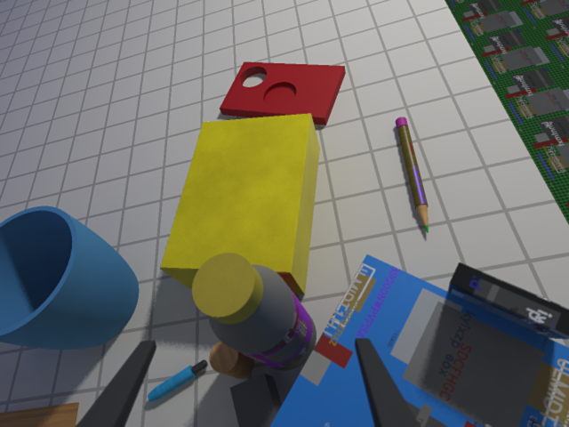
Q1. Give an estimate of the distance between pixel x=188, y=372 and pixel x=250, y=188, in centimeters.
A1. 13.6 cm

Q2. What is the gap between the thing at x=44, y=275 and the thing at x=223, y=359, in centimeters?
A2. 8.6 cm

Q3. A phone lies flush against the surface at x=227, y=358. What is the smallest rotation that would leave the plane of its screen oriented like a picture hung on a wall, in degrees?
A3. 90 deg

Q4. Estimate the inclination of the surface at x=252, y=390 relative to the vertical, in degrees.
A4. 90 deg

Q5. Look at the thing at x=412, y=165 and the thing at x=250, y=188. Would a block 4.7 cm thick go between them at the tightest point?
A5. yes

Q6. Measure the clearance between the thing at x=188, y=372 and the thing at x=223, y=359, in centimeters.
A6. 1.4 cm

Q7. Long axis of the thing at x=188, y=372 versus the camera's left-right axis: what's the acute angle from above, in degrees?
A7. 29 deg

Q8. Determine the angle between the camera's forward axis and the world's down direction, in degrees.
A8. 33 deg

